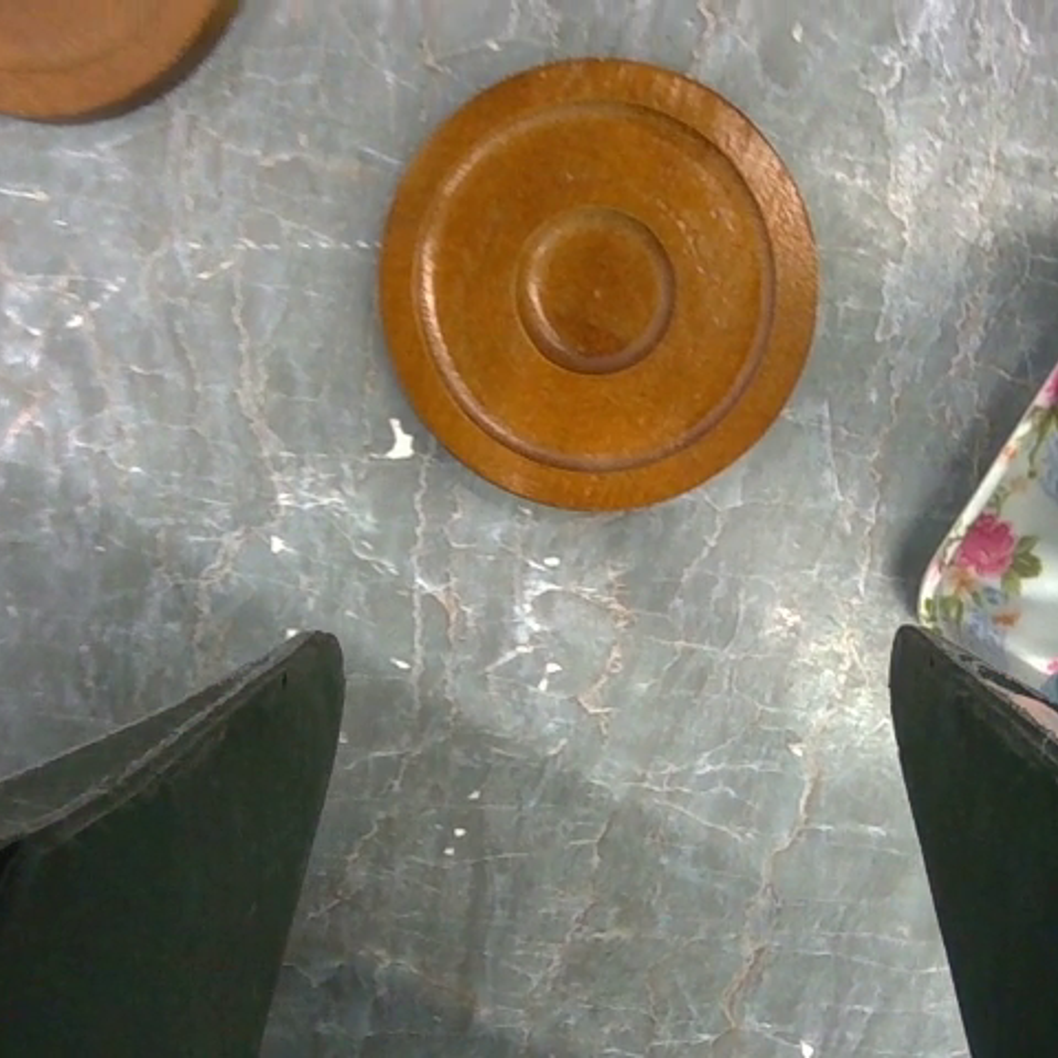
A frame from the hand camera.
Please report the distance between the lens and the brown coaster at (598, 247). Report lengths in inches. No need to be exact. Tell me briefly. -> Around 9 inches.
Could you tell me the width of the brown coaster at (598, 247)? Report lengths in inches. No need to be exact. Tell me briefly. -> Roughly 4 inches.
